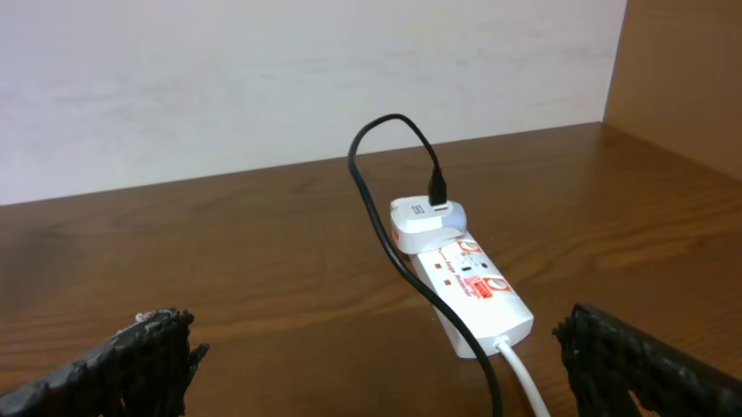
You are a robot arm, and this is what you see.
[request] The white adapter near (x=423, y=218), left or right of the fingertips, and how much?
A: 49 mm left
B: 49 mm right
[reply] B
[request] Straight-line distance, gripper fingertips to the socket near (x=470, y=284)?
A: 139 mm
B: 82 mm
C: 396 mm
D: 234 mm
[reply] D
